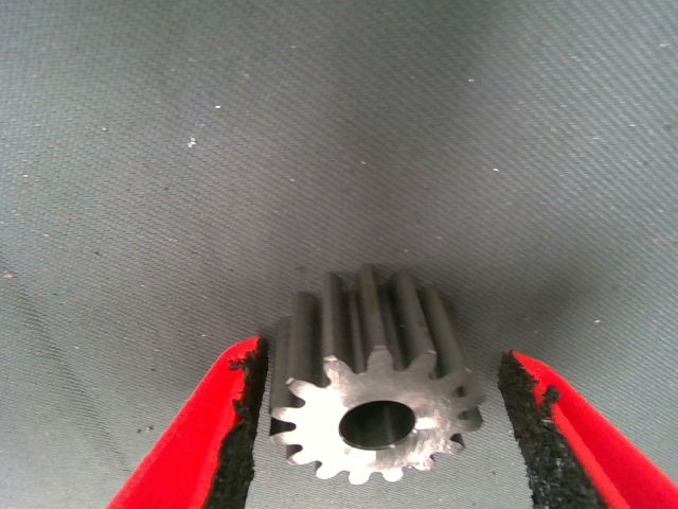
Does the small silvery toothed metal gear located at (375, 392) measure less than 9 centimeters from side to side?
Answer:
Yes.
Give me the depth of the small silvery toothed metal gear located at (375, 392).
Answer:
7.4 centimeters.
